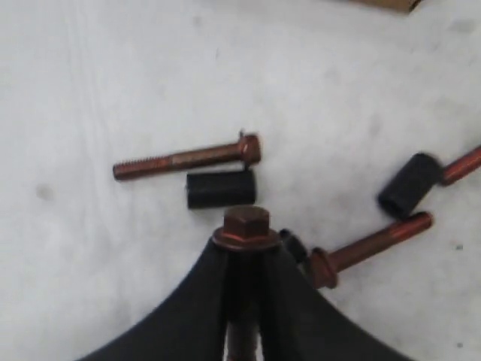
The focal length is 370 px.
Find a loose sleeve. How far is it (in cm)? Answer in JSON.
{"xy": [222, 189], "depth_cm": 16.1}
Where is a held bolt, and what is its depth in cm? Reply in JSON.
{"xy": [247, 226], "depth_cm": 10.4}
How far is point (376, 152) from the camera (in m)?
0.17
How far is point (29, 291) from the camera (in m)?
0.15
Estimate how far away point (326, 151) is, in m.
0.17
